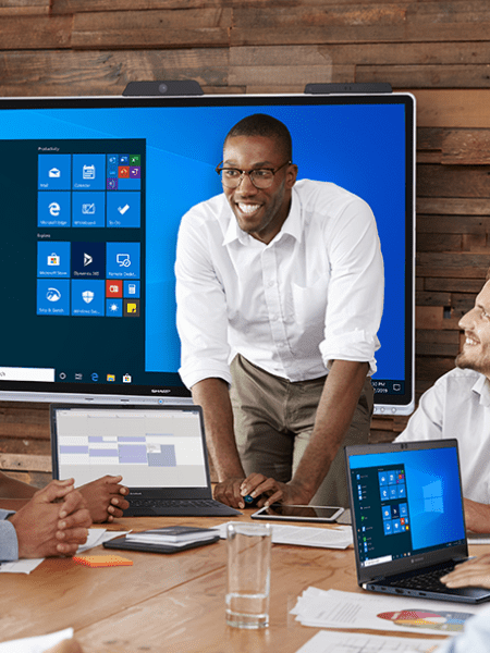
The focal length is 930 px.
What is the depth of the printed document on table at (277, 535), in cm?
193.4
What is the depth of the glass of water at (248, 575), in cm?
133.9
